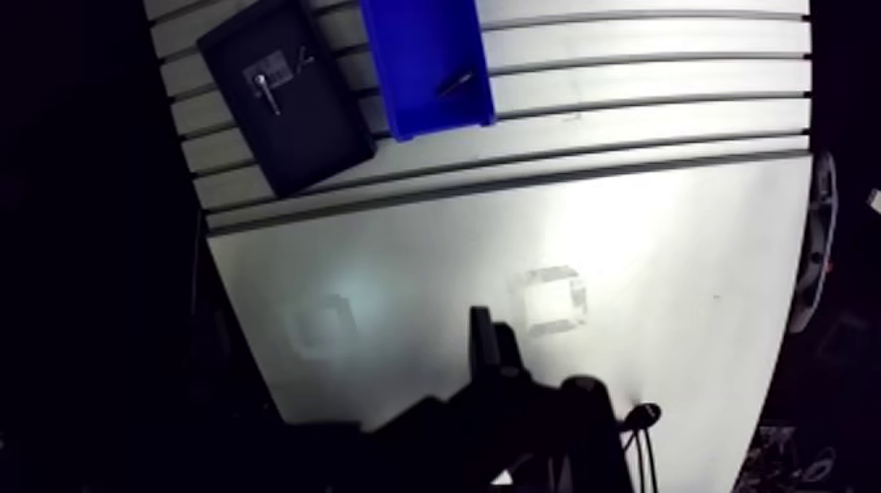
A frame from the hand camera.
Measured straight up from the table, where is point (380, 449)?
About 47.7 centimetres.
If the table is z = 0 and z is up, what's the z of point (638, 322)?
About 0.0 centimetres.
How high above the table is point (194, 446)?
About 47.9 centimetres.
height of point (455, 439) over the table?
About 47.0 centimetres.
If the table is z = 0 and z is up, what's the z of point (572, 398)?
About 45.2 centimetres.
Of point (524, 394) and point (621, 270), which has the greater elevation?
Point (524, 394).
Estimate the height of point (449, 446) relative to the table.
About 47.2 centimetres.
